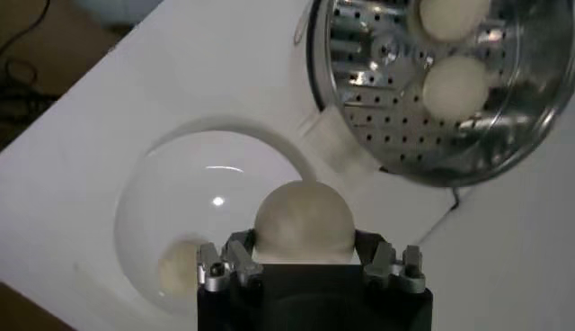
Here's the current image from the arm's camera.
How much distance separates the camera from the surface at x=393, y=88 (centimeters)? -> 36.0 centimeters from the camera.
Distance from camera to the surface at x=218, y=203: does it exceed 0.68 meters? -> No.
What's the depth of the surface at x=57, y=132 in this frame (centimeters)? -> The depth is 42.6 centimeters.
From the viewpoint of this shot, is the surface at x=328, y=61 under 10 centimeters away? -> No.
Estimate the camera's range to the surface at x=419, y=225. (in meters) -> I'd say 0.563 meters.
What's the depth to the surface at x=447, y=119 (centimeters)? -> Somewhere near 35.5 centimeters.
